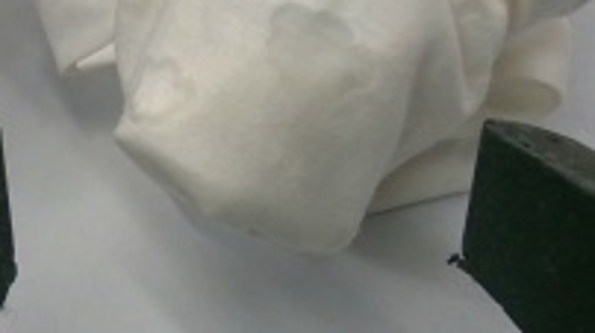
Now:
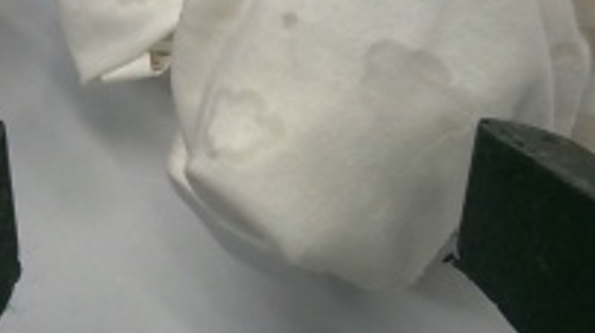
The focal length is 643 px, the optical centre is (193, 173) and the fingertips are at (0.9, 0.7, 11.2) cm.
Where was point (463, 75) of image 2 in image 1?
[365, 33]
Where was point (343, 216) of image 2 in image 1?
[255, 173]
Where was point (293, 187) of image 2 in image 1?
[205, 145]
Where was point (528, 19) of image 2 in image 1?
out of view
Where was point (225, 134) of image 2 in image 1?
[146, 99]
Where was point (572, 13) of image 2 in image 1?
out of view
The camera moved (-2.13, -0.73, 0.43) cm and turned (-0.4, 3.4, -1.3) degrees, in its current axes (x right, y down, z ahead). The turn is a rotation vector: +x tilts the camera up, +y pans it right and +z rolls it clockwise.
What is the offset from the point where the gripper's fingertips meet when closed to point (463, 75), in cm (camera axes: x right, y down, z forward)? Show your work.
In image 1: (365, 33)
Lens distortion: small
Corrected for the turn = (365, 33) rotated by (0.4, -3.4, 1.3) degrees = (328, 34)
Disparity in x = 328 − 463 = -135 px
Pixels from centre = 328 − 193 = 135 px
Depth = (focal length × move right − pixels from centre × move ahead) / disparity = (643 × (-2.13) − 135 × 0.43) / (-135) = (-1369.59 − 58.05) / (-135) = -1427.64 / (-135) = 10.6 cm
Right of the camera = (x − centre x) × depth / focal length = (463 − 193) × 10.6 / 643 = 4.5 cm
Down from the camera = (y − centre y) × depth / focal length = (75 − 173) × 10.6 / 643 = -1.6 cm
From the fingertips = (right, down, depth) − fingertips = (4.5, -1.6, 10.6) − (0.9, 0.7, 11.2) = (3.6, -2.3, -0.6) cm
Between the fingers? no
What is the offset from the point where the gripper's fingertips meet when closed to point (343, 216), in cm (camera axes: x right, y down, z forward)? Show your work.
In image 1: (255, 173)
Lens distortion: small
Corrected for the turn = (255, 173) rotated by (0.4, -3.4, 1.3) degrees = (217, 169)
Disparity in x = 217 − 343 = -126 px
Pixels from centre = 217 − 193 = 24 px
Depth = (focal length × move right − pixels from centre × move ahead) / disparity = (643 × (-2.13) − 24 × 0.43) / (-126) = (-1369.59 − 10.32) / (-126) = -1379.91 / (-126) = 11.0 cm
Right of the camera = (x − centre x) × depth / focal length = (343 − 193) × 11.0 / 643 = 2.6 cm
Down from the camera = (y − centre y) × depth / focal length = (216 − 173) × 11.0 / 643 = 0.7 cm
From the fingertips = (right, down, depth) − fingertips = (2.6, 0.7, 11.0) − (0.9, 0.7, 11.2) = (1.7, 0.0, -0.2) cm
Between the fingers? yes
